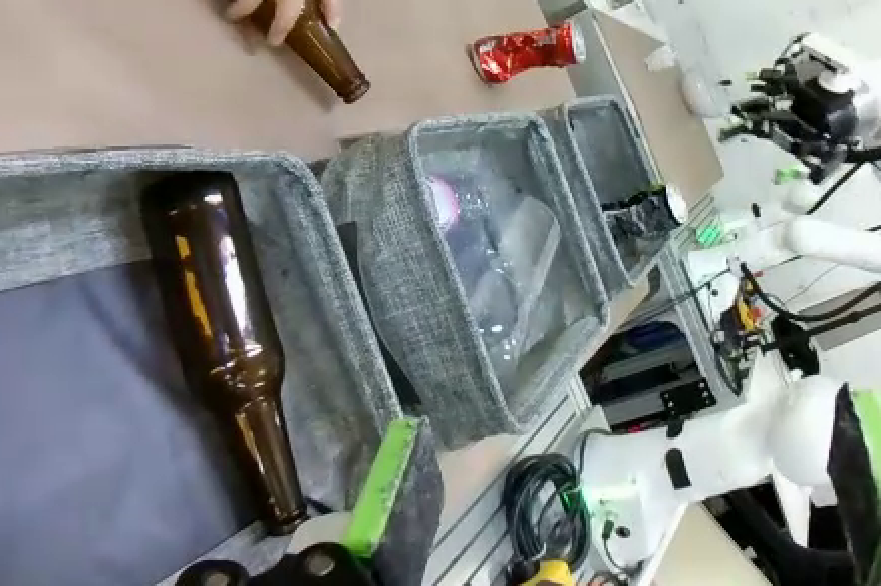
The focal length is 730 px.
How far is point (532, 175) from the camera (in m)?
0.707
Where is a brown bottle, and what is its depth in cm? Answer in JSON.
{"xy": [193, 217], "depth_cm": 34.8}
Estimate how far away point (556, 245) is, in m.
0.718
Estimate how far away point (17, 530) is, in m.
0.244
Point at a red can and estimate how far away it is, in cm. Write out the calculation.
Position in the image: (510, 55)
Edge pixels: (475, 64), (583, 42)
Size in the image = sqrt((583 - 475)**2 + (64 - 42)**2) = 110 px
Real size ~ 12.6 cm
Depth = focal length * real size / size in the image = 730 * 12.6 / 110 = 83.6 cm
